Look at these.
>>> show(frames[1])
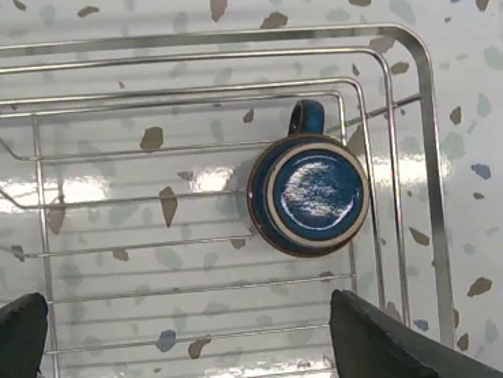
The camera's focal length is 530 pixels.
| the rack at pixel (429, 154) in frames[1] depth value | 26.8 centimeters |
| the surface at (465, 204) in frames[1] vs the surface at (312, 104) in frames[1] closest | the surface at (312, 104) in frames[1] |
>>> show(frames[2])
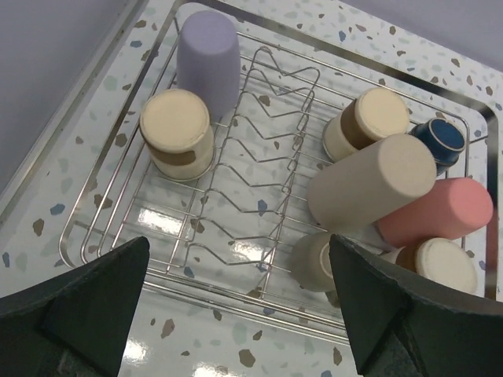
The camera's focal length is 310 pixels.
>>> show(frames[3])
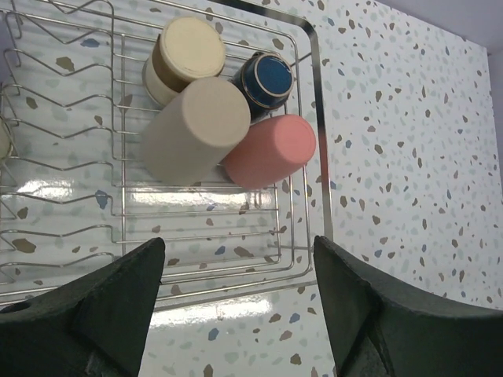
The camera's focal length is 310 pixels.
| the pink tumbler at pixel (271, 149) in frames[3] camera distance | 30.1 centimeters |
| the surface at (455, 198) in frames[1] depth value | 38.0 centimeters |
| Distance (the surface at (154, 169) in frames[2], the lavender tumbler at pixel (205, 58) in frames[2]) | 15.5 centimeters |
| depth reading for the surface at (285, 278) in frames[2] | 37.6 centimeters |
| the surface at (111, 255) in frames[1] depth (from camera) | 34.8 centimeters |
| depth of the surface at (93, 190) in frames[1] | 34.8 centimeters |
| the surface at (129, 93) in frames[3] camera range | 36.9 centimeters |
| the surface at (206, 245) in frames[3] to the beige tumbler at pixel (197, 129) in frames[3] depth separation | 15.3 centimeters |
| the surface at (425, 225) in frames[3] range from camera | 58.2 centimeters |
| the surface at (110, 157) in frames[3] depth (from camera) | 35.2 centimeters |
